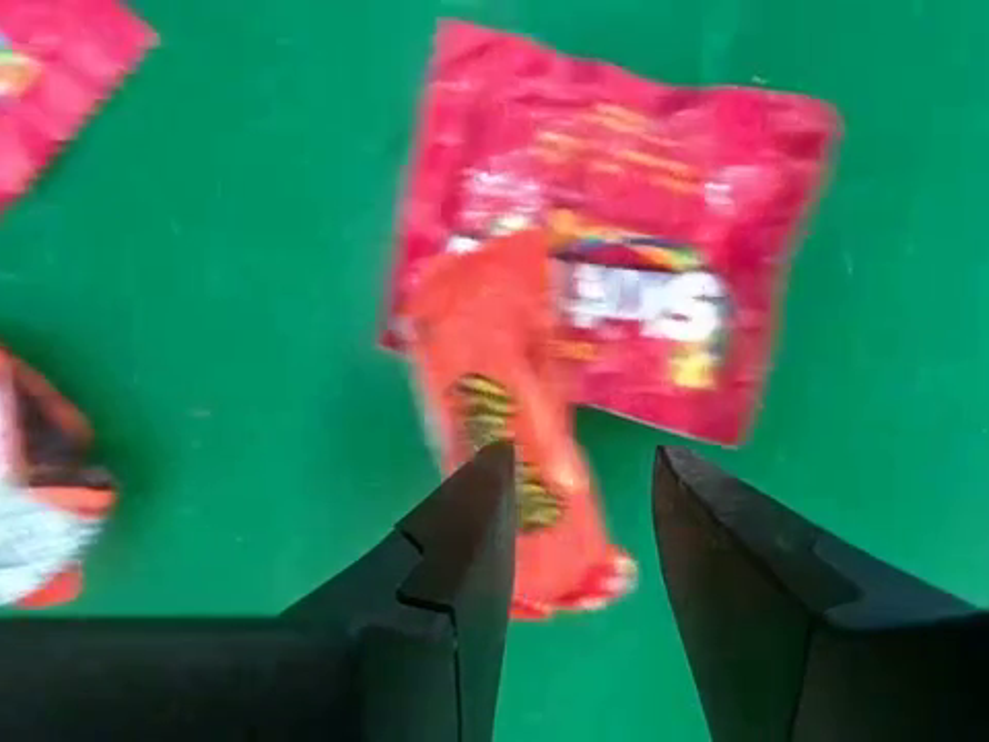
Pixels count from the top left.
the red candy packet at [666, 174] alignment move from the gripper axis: Right by 16 millimeters, up by 45 millimeters
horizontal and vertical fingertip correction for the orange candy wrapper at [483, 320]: Left by 21 millimeters, up by 19 millimeters
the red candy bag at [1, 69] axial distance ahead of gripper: 59 millimeters
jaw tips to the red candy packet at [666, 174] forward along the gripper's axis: 46 millimeters
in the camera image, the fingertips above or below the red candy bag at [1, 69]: Below
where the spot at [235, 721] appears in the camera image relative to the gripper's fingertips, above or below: Below
